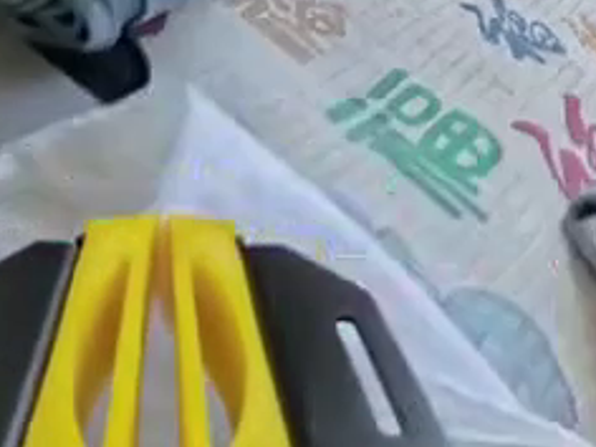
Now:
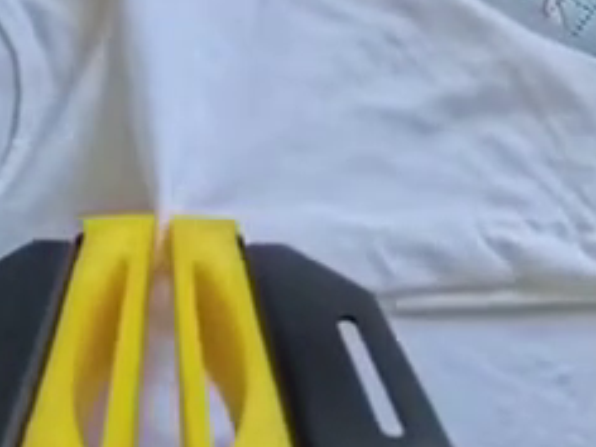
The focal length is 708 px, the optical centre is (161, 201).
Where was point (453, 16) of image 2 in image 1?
hidden
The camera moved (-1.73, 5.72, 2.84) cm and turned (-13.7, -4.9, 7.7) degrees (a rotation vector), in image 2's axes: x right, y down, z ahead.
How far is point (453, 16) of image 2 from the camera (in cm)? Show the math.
Match in image 1: hidden, so can't triangulate
Estimated depth ≈ 24.5 cm
